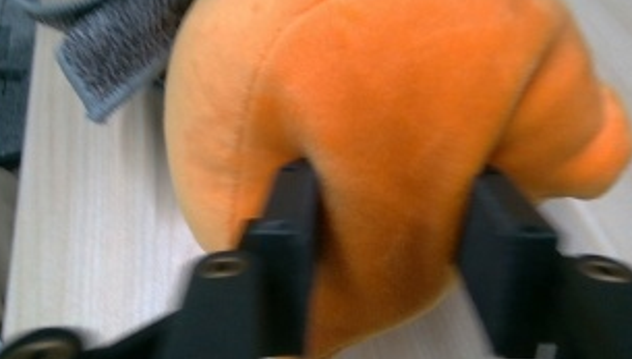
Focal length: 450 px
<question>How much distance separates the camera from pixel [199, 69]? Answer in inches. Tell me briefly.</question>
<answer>3.6 inches or so.</answer>
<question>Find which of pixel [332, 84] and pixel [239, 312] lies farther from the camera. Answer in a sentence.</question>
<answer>Pixel [332, 84] lies farther out.</answer>
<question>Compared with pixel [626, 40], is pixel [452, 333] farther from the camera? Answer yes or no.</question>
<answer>No</answer>
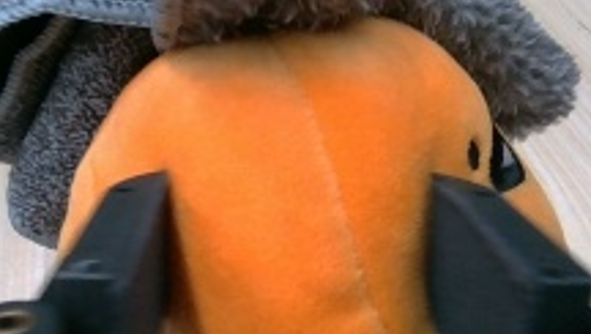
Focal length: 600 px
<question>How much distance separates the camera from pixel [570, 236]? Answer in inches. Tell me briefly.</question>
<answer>9.5 inches or so.</answer>
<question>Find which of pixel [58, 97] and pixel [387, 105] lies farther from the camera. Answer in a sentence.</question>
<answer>Pixel [58, 97] lies farther out.</answer>
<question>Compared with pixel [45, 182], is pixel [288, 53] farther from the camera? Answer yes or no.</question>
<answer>No</answer>
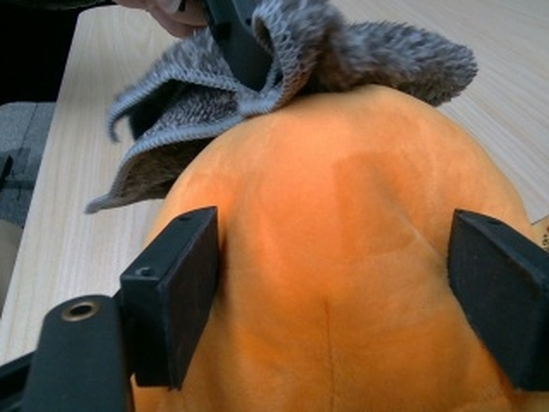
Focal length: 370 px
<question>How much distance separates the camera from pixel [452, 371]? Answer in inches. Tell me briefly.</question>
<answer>3.0 inches or so.</answer>
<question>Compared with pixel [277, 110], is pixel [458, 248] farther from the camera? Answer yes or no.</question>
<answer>No</answer>
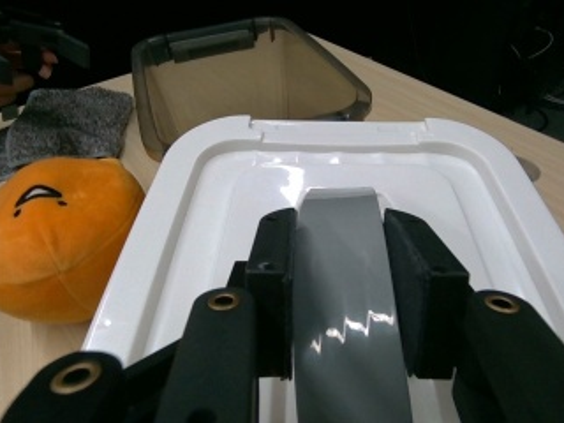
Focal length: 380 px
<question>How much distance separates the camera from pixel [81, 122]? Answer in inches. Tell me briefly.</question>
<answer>19.4 inches or so.</answer>
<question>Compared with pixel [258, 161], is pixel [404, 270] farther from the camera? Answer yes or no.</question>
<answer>No</answer>
